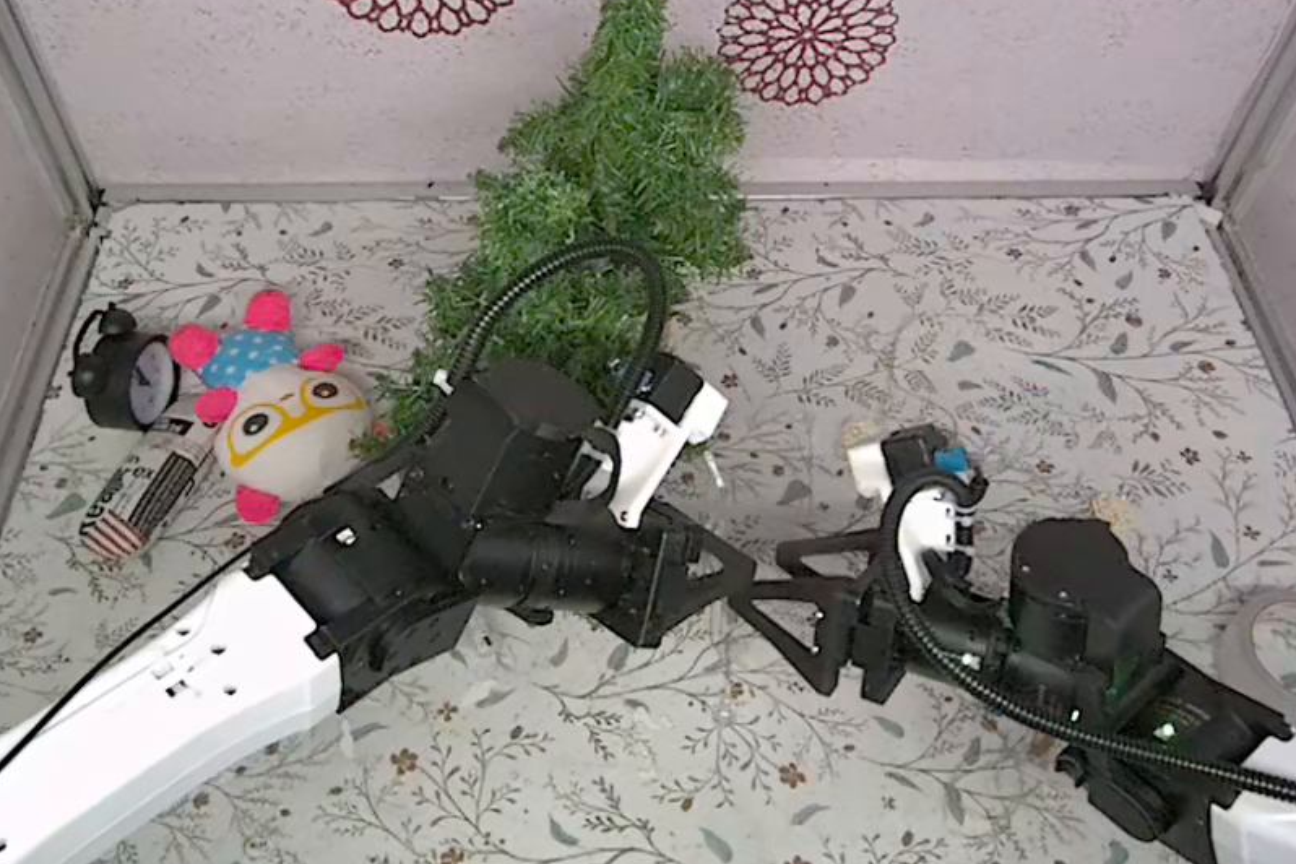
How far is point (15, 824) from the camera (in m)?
0.431
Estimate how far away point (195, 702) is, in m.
0.474
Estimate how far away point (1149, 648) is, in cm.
60.6
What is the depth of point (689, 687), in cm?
91.2
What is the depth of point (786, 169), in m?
1.271
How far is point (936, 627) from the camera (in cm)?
67.0
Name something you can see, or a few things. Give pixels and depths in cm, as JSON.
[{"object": "striped flag item", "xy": [127, 509], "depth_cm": 96.6}]
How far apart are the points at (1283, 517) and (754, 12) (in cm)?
63.1
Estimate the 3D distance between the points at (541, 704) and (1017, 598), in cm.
40.8
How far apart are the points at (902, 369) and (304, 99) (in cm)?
63.0
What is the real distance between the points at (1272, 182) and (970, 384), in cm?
42.5
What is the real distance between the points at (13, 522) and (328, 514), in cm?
58.9
